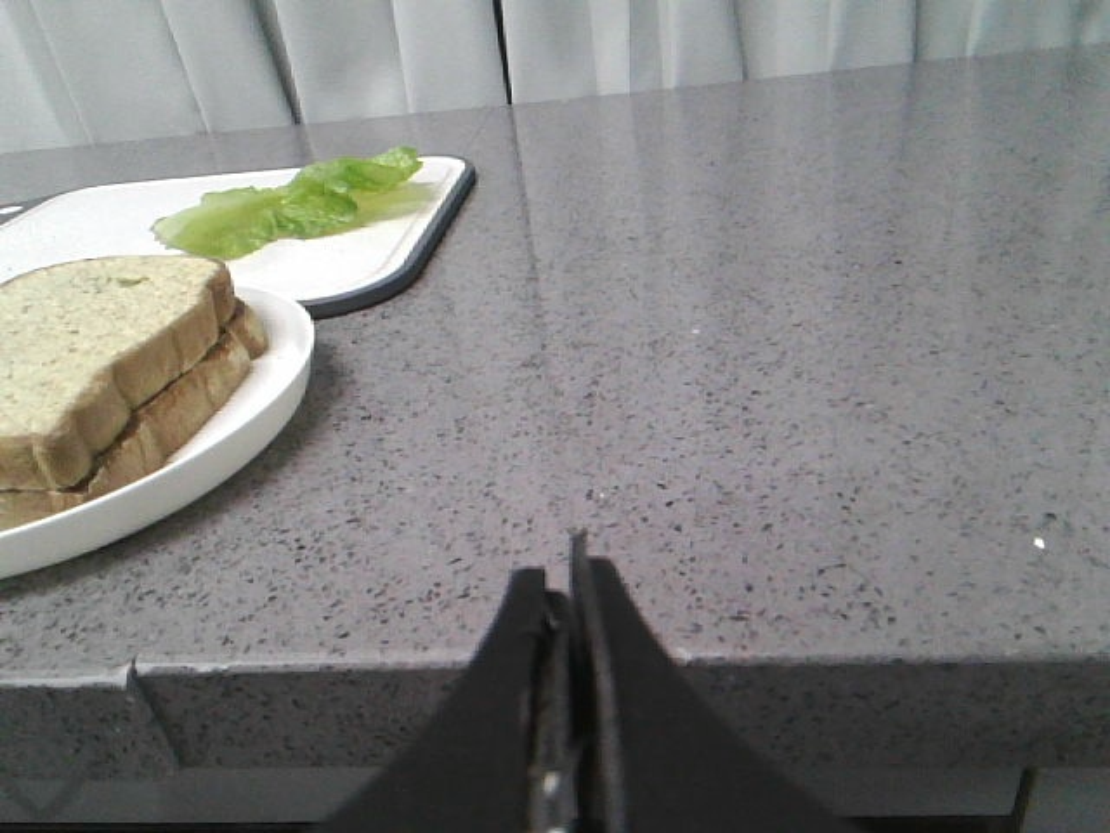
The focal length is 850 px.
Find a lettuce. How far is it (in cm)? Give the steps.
Location: (330, 195)
Opposite edges: (158, 239), (409, 177)
Span in pixels = sqrt((409 - 158)^2 + (239 - 177)^2) = 259 px
Physical span: about 14.4 cm
Distance from the camera = focal length * physical span / span in pixels = 850 * 14.4 / 259 = 47.3 cm
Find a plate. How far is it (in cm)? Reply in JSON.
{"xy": [240, 429], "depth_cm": 27.1}
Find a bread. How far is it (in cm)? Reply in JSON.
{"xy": [101, 330], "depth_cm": 30.1}
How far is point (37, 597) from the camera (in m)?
0.24
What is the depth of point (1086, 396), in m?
0.27
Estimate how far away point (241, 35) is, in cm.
74.3
